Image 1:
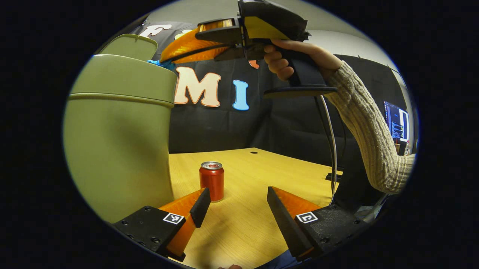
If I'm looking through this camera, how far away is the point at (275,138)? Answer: It's roughly 105.2 cm from the lens.
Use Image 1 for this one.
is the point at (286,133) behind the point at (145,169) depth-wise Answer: Yep.
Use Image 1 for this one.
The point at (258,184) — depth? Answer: Estimated at 32.6 cm.
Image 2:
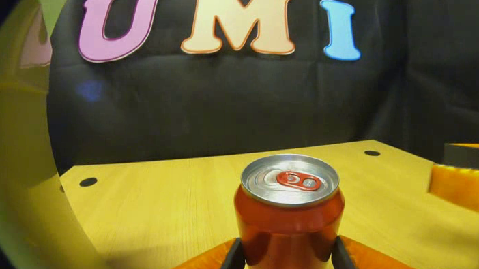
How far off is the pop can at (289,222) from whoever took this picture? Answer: About 8.1 cm.
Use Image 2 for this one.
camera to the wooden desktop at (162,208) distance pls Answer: It's 32.5 cm away.
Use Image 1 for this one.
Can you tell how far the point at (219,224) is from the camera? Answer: It's about 15.0 cm away.
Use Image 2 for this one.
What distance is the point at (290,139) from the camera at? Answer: 67.9 cm, roughly.
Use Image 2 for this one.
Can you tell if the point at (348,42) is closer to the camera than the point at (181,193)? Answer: Nope.
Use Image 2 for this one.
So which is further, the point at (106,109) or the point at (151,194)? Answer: The farther one is the point at (106,109).
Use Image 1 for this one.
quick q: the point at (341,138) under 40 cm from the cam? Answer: Nope.
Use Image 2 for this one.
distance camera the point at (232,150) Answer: I'd estimate 64.4 cm.
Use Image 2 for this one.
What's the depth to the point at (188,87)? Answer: Around 56.9 cm.
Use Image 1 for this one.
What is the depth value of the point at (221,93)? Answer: Roughly 78.0 cm from the viewpoint.
